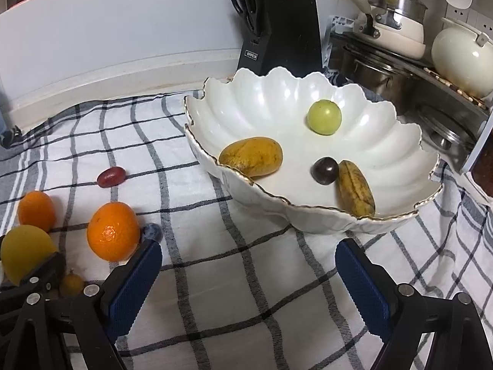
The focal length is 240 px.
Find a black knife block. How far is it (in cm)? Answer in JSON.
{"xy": [278, 23], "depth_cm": 32.9}
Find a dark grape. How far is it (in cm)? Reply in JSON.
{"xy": [324, 170], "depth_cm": 23.3}
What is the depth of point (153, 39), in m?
0.366
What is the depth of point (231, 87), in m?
0.302
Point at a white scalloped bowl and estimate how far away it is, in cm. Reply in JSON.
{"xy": [378, 129], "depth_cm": 29.7}
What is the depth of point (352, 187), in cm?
19.9
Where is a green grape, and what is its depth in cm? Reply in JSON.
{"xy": [324, 116], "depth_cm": 29.6}
